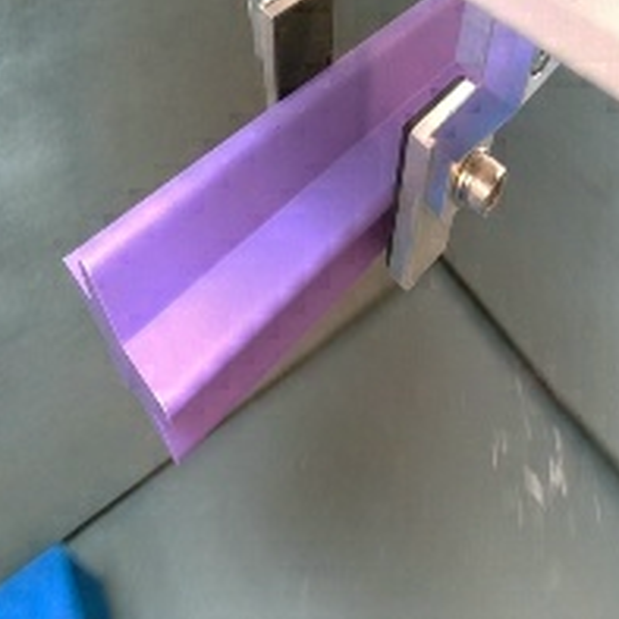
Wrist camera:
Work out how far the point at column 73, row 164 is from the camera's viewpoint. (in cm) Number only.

25.7

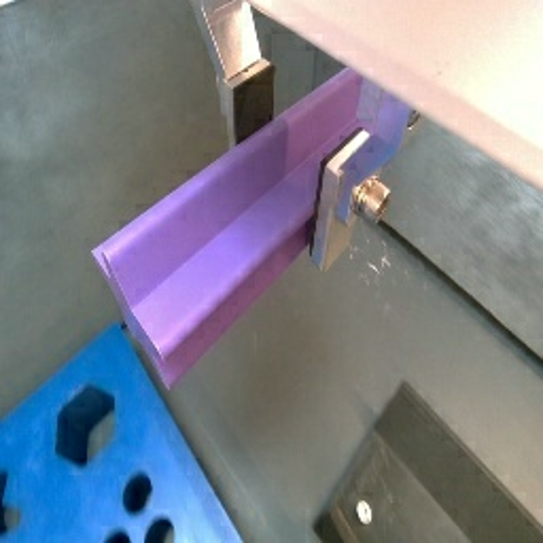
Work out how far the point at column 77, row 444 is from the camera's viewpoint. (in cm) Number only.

25.4

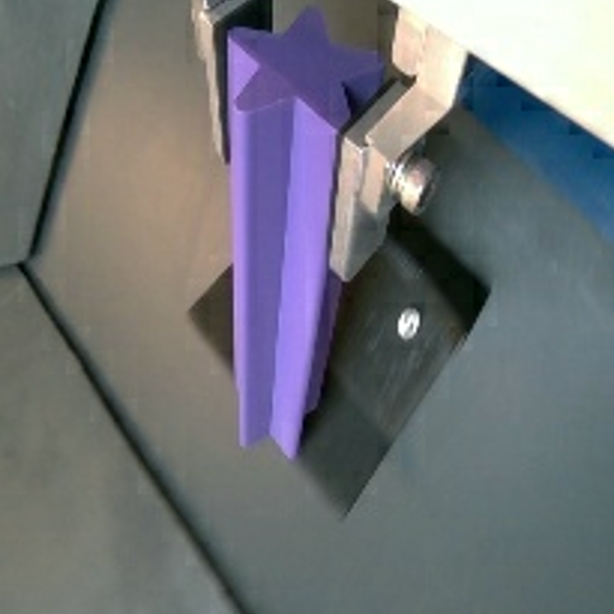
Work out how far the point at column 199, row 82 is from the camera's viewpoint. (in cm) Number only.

28.5

